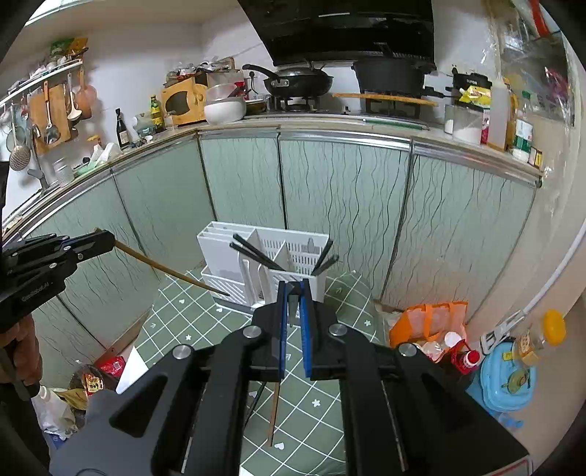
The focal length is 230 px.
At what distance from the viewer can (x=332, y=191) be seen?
29.84 inches

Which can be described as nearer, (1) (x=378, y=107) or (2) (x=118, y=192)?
(2) (x=118, y=192)

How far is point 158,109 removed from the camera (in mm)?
1114

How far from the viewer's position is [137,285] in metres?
0.83

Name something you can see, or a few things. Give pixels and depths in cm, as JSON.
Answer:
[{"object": "desk", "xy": [329, 413], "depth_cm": 28.5}, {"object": "white slotted utensil holder", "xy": [293, 256], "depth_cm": 43.2}]

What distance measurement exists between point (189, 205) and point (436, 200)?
1.03 meters

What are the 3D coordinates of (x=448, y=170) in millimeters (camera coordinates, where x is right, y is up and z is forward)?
(438, 178, 498)

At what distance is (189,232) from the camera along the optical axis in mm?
1065

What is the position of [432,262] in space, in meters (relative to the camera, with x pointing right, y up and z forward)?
(0.488, -0.097, 0.664)

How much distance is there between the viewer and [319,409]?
29.3cm

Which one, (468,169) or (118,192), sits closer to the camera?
(468,169)

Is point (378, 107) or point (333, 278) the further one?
point (378, 107)

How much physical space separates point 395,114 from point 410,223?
47.1 centimetres

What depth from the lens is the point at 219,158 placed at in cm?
94.0

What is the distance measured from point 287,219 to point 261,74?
1017mm

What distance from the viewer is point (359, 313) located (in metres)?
0.46

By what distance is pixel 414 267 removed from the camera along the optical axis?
0.71 meters

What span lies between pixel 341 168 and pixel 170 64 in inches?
56.14
